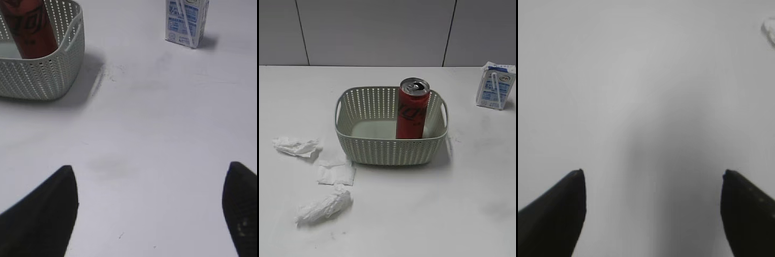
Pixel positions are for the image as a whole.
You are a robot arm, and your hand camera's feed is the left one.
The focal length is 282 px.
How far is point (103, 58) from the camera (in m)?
0.481
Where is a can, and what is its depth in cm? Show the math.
Location: (27, 26)
Edges: (10, 31), (49, 19)
Span in pixels = sqrt((49 - 10)^2 + (31 - 19)^2) = 41 px
Physical span: about 5.1 cm
Depth = focal length * physical span / span in pixels = 282 * 5.1 / 41 = 35.1 cm
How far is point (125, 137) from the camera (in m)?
0.378
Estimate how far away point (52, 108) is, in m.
0.412
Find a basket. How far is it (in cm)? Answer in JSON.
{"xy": [32, 71], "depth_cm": 35.1}
